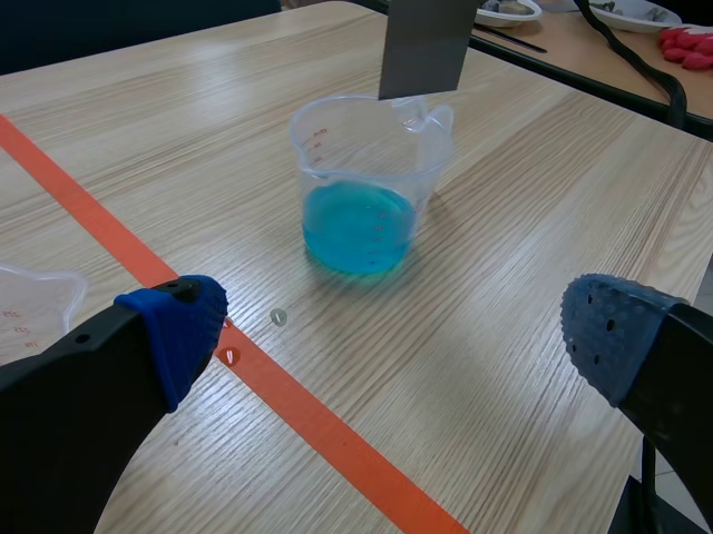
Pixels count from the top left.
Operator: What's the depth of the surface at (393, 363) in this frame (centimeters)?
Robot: 24.9
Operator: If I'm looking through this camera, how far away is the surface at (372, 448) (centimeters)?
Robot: 21.5
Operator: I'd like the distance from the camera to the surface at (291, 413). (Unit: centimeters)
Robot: 22.4
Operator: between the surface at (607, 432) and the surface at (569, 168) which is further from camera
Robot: surface at (569, 168)
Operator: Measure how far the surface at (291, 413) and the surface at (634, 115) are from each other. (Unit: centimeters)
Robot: 52.3
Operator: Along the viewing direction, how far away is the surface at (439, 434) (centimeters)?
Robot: 22.3
